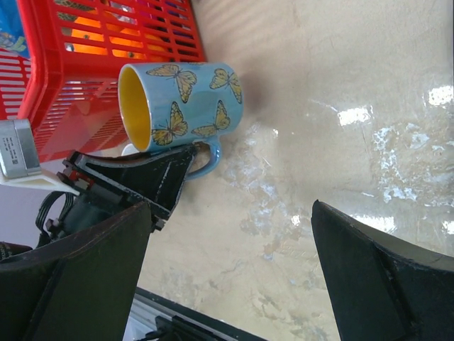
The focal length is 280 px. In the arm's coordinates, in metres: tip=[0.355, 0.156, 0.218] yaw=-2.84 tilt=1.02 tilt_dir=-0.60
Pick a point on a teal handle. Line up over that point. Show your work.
Teal handle: pixel (213, 142)
Where the gripper would land: (369, 172)
Offset right in the image ≈ -0.142 m
Offset up in the image ≈ 0.031 m
Image right, in the arm's axes = (cos(yaw), sin(yaw)) = (cos(-2.84), sin(-2.84)) = (-0.955, -0.297)
Image up, in the arm's axes = (-sin(yaw), cos(yaw)) = (0.297, -0.955)
Move = offset right × image right + offset up × image up = -0.142 × (-0.955, -0.297) + 0.031 × (0.297, -0.955) = (0.145, 0.013) m
Target = tip + move = (0.355, 0.156) + (0.145, 0.013) = (0.500, 0.169) m
Distance to move = √(0.145² + 0.013²) = 0.146 m
Lined up before the move (within 0.02 m)? 0.146 ≥ 0.02, so no
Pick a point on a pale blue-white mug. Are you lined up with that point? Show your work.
Pale blue-white mug: pixel (175, 104)
Where the gripper would land: (369, 172)
Offset right in the image ≈ -0.116 m
Offset up in the image ≈ 0.067 m
Image right, in the arm's axes = (cos(yaw), sin(yaw)) = (cos(-2.84), sin(-2.84)) = (-0.955, -0.297)
Image up, in the arm's axes = (-sin(yaw), cos(yaw)) = (0.297, -0.955)
Move = offset right × image right + offset up × image up = -0.116 × (-0.955, -0.297) + 0.067 × (0.297, -0.955) = (0.131, -0.030) m
Target = tip + move = (0.355, 0.156) + (0.131, -0.030) = (0.486, 0.126) m
Distance to move = √(0.131² + (-0.030)²) = 0.134 m
Lined up (within 0.02 m)? 0.134 ≥ 0.02, so no
